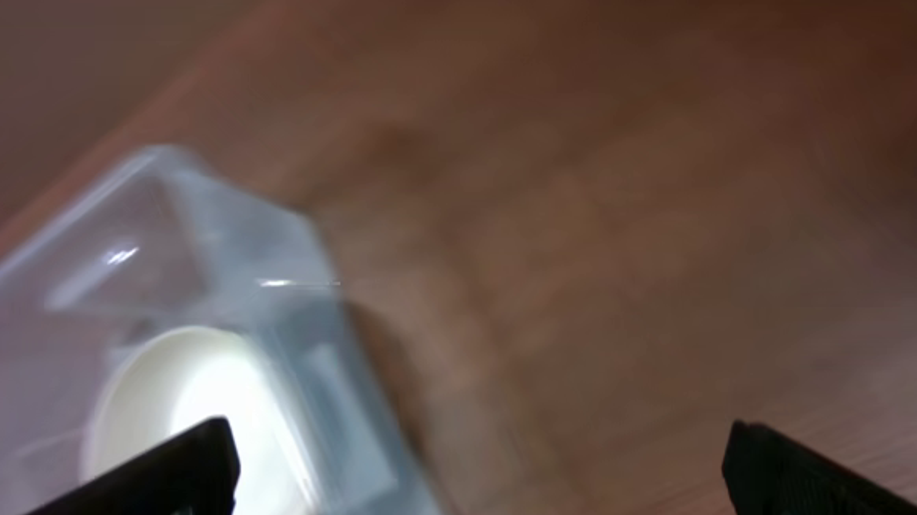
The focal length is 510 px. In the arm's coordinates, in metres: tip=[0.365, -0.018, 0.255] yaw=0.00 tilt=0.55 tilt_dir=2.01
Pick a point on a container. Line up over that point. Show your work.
Container: pixel (170, 252)
Where the gripper would land: (593, 332)
Offset right in the picture ≈ -0.302 m
Offset up in the picture ≈ 0.055 m
Picture right, in the arm's axes = (cos(yaw), sin(yaw)) = (cos(0.00), sin(0.00)) = (1.000, 0.000)
Picture up, in the arm's axes = (-sin(yaw), cos(yaw)) = (0.000, 1.000)
Move = offset right · picture right + offset up · picture up = -0.302 · (1.000, 0.000) + 0.055 · (0.000, 1.000) = (-0.302, 0.055) m
Goal = tip + move = (0.365, -0.018) + (-0.302, 0.055) = (0.063, 0.037) m
Length of the move = √((-0.302)² + 0.055²) = 0.307 m
Lined up to begin with (within 0.02 m)? 0.307 ≥ 0.02, so no
